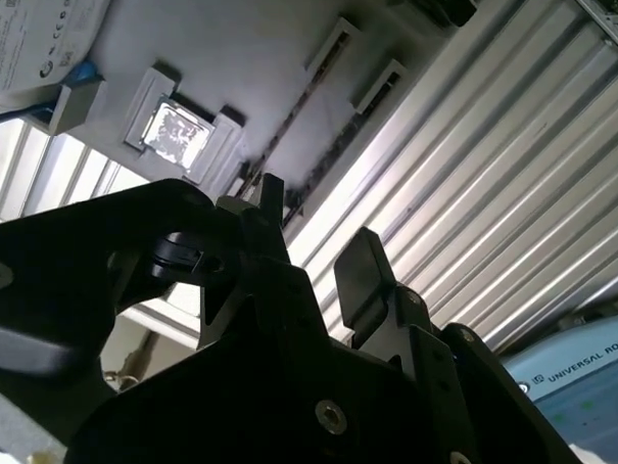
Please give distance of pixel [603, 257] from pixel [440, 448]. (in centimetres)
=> 33.3
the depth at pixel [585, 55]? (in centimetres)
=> 25.1
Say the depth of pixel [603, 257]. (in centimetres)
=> 32.1
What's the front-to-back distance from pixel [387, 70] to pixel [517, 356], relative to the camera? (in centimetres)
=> 11.5
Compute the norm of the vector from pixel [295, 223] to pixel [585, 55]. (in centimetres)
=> 20.9
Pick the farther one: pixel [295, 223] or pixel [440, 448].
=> pixel [295, 223]
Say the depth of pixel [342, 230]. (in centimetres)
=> 30.9
